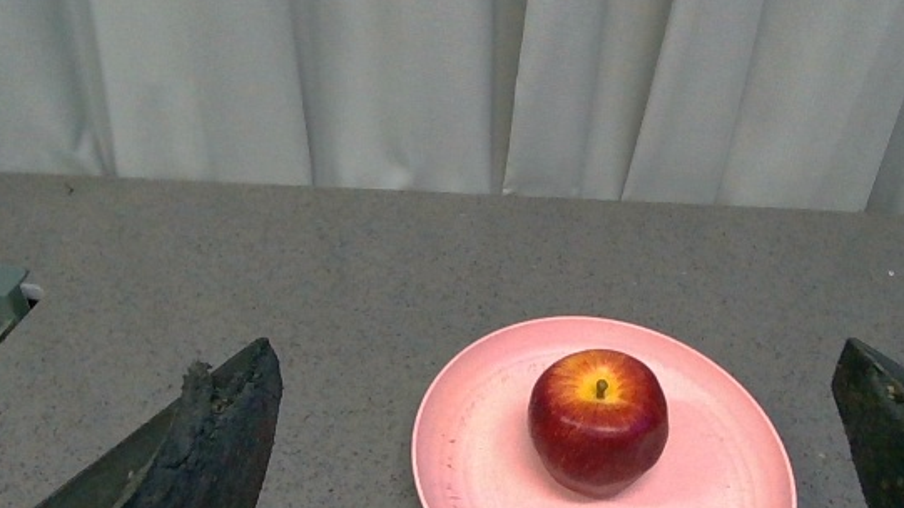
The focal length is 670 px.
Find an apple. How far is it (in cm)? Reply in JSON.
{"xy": [599, 408], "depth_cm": 36.4}
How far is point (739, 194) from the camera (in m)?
0.72
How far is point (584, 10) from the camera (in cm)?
59.7
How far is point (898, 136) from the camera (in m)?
0.70
